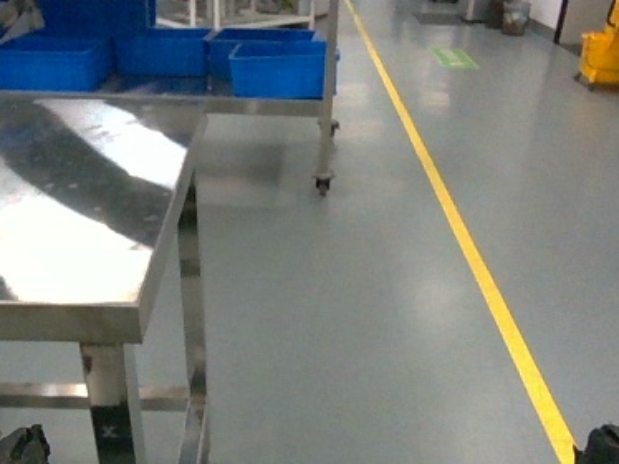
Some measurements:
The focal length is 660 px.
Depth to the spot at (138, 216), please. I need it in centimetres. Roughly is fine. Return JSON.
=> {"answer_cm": 68}
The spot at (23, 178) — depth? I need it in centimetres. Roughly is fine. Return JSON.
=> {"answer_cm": 77}
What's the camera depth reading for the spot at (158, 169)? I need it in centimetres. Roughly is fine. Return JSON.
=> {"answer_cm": 80}
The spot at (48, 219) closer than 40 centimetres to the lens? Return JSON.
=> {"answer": false}
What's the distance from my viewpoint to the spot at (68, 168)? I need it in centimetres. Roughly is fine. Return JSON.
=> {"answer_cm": 80}
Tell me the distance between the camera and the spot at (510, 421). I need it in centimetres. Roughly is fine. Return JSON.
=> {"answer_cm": 159}
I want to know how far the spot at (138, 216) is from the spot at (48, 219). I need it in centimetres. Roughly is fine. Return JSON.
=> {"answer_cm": 9}
